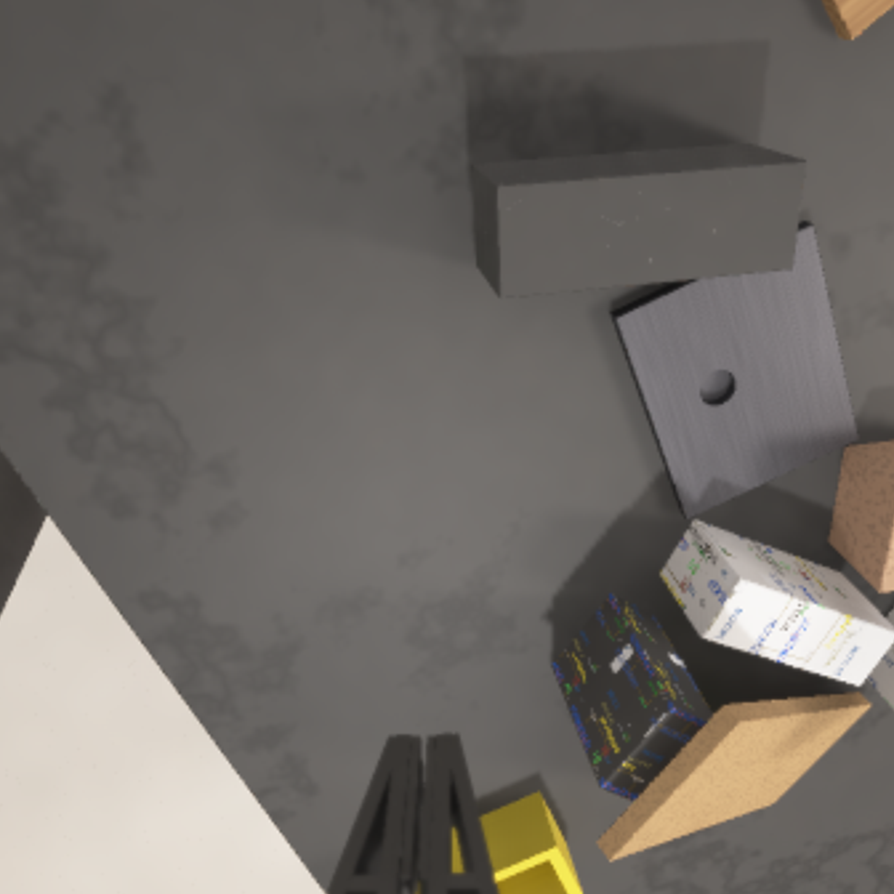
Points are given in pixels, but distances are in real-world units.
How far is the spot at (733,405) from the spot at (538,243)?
0.150 m
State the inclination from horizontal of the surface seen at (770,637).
0°
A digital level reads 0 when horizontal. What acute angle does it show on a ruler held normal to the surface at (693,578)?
0°
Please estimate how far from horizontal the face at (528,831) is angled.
90°
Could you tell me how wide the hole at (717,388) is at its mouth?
0.018 m
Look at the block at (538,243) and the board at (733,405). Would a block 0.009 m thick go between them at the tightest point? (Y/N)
N
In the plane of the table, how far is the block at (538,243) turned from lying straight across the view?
4°
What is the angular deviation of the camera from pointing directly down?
27°
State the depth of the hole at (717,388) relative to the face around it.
0.007 m
